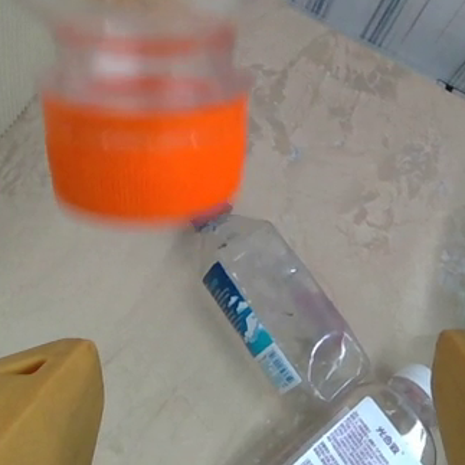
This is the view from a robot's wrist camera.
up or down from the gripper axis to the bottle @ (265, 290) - Down.
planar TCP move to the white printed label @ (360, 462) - Right: 5.8 cm, down: 23.2 cm.
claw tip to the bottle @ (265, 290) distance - 26.9 cm.
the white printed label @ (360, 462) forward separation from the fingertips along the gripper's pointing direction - 14.3 cm.
